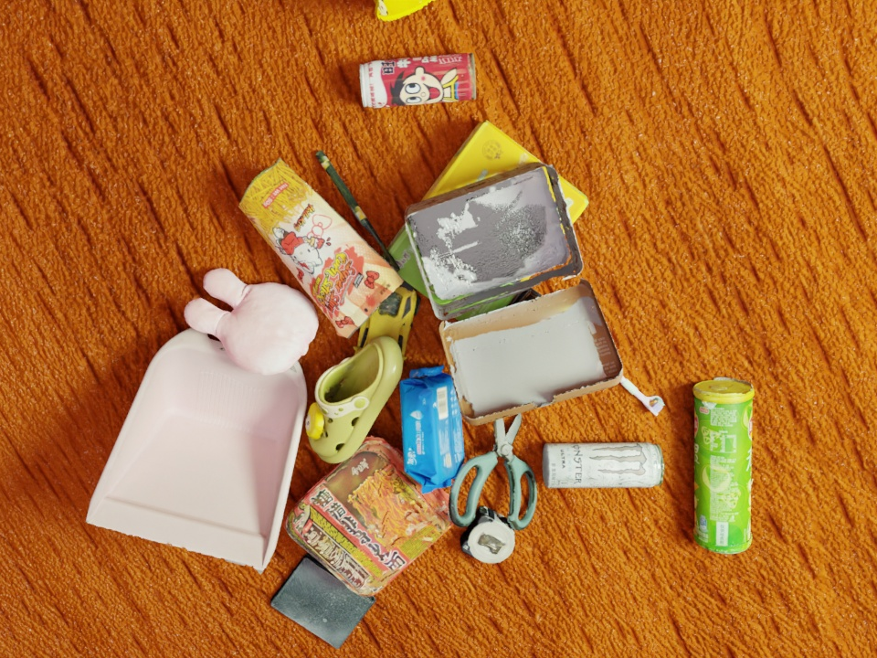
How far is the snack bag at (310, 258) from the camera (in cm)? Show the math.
Edges: (262, 171), (374, 311)
Physical span ≈ 21.5 cm
Apparent span = √((374 − 262)² + (311 − 171)²) = 179 px
Focal length ≈ 840 px
Depth = focal length × physical span ÷ apparent span = 840 × 21.5 ÷ 179 = 100.9 cm
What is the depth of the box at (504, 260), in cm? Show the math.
Edges: (478, 182), (548, 404)
Physical span ≈ 25.8 cm
Apparent span = √((548 − 478)² + (404 − 182)²) = 233 px
Depth = focal length × physical span ÷ apparent span = 840 × 25.8 ÷ 233 = 93.0 cm
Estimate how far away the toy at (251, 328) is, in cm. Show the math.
Edges: (202, 282), (309, 347)
Physical span ≈ 15.6 cm
Apparent span = √((309 − 202)² + (347 − 282)²) = 125 px
Depth = focal length × physical span ÷ apparent span = 840 × 15.6 ÷ 125 = 104.8 cm
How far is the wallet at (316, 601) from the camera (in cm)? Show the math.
Edges: (287, 579), (356, 624)
Physical span ≈ 11.6 cm
Apparent span = √((356 − 287)² + (624 − 579)²) = 82 px
Depth = focal length × physical span ÷ apparent span = 840 × 11.6 ÷ 82 = 118.8 cm
